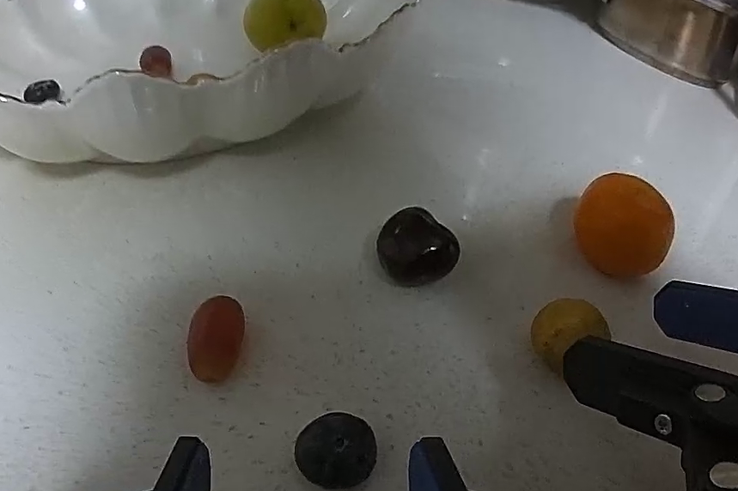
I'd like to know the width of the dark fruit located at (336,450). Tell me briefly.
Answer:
Approximately 0.9 inches.
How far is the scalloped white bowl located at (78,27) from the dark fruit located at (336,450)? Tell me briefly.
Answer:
It's about 13.4 inches.
